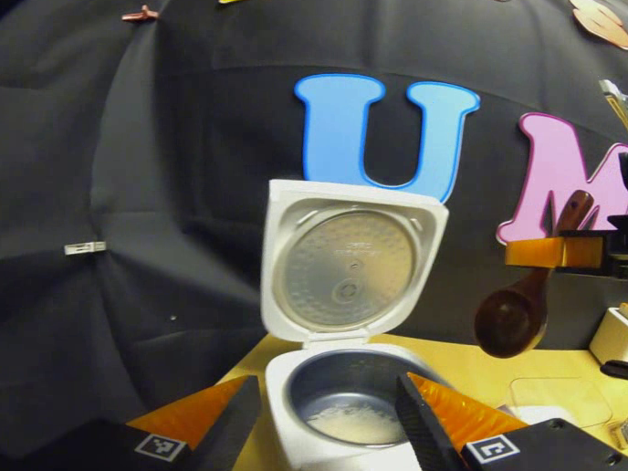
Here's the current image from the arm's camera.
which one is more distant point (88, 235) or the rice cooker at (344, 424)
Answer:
My answer is point (88, 235).
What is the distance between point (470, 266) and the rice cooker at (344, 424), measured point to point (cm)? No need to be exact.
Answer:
Around 43 cm, point to point.
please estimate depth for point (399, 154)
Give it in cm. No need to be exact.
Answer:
50 cm.
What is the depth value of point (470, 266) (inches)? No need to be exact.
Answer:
21 in or so.
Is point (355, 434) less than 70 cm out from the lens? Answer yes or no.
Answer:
Yes
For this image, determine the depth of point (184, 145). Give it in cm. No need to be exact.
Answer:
Approximately 60 cm.
